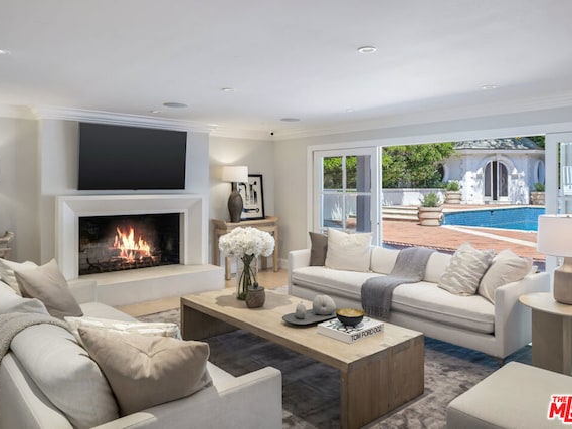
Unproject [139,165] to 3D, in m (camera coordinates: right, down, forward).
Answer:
(-1.85, -0.62, 5.55)

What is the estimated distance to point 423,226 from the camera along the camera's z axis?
38.0 feet

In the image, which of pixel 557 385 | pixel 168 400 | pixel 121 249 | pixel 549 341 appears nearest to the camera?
pixel 168 400

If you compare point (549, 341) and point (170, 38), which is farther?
point (549, 341)

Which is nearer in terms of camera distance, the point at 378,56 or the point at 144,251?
the point at 378,56

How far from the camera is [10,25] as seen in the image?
7.84 ft

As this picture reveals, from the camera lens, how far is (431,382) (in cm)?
311

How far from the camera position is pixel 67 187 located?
514 centimetres

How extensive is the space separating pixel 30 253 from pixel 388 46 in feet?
14.9

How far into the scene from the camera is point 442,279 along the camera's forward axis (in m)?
4.09

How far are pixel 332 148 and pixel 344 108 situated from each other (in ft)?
4.87

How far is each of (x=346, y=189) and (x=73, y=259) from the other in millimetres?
3674

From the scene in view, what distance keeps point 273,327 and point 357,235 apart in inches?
93.6

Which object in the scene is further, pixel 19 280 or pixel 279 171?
pixel 279 171

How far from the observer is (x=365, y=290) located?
14.0 feet

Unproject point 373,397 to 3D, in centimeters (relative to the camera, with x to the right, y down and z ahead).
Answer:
(50, 106, 258)

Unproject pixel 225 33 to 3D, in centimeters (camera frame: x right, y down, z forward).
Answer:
(-35, -105, 257)

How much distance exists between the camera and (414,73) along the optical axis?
3490 mm

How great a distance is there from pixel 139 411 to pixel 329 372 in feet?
6.27

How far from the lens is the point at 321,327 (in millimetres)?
2913

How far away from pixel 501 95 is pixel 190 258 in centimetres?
427

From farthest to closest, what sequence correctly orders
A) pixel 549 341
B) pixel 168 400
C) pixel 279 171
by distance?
pixel 279 171
pixel 549 341
pixel 168 400

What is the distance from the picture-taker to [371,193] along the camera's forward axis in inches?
239
